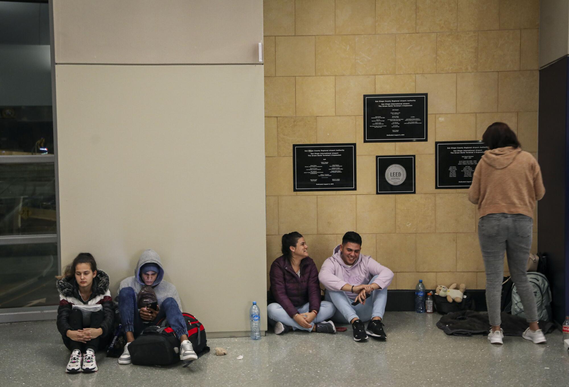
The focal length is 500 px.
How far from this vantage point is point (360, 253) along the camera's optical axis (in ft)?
16.2

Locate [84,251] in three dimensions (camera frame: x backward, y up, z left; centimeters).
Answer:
(-430, -50, 172)

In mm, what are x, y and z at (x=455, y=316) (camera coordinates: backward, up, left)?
(-4723, -1158, -1610)

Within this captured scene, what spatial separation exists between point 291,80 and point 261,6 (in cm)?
100

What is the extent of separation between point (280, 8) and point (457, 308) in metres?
3.51

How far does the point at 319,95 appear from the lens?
515cm

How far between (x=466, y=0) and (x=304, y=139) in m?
2.16

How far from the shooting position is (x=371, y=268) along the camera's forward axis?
15.6 ft

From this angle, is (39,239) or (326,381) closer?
(326,381)

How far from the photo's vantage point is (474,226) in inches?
204

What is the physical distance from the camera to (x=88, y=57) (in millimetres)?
4227

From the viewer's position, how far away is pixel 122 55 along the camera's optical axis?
4.24m

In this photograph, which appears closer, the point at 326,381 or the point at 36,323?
the point at 326,381

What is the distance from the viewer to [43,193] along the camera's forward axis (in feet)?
16.7

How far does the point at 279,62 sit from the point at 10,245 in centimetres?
329

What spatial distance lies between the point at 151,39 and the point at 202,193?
1.38m

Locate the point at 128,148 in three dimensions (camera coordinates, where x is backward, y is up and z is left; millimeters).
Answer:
(-4277, 382, 1337)

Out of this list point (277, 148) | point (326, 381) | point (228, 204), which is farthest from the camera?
point (277, 148)

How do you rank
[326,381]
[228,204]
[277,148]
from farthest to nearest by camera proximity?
[277,148]
[228,204]
[326,381]

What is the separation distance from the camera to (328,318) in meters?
4.68

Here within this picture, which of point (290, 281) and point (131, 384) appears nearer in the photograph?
point (131, 384)

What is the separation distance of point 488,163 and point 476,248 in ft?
4.81

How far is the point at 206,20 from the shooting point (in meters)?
4.26
